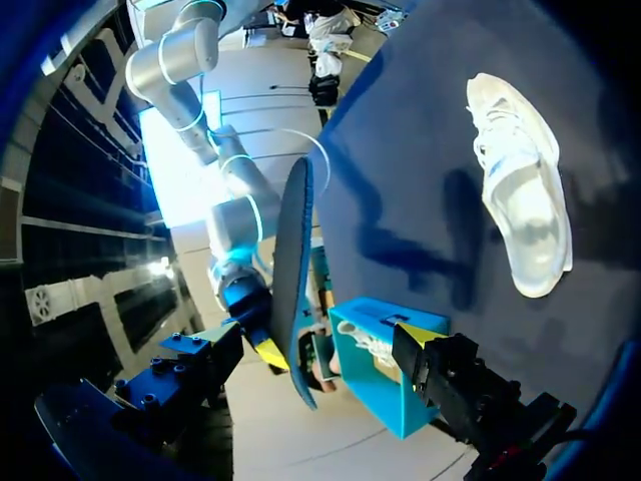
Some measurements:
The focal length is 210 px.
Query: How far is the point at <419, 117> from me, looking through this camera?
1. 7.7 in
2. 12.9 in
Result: 2
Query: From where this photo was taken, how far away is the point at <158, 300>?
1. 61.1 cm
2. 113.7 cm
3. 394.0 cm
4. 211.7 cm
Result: 3
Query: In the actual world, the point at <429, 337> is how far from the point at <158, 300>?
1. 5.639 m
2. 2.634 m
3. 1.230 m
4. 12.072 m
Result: 1
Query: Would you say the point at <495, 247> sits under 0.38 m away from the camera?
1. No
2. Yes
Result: 2
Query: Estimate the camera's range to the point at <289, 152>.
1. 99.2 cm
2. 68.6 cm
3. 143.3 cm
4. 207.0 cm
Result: 4
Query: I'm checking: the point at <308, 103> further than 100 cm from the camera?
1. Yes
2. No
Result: 1
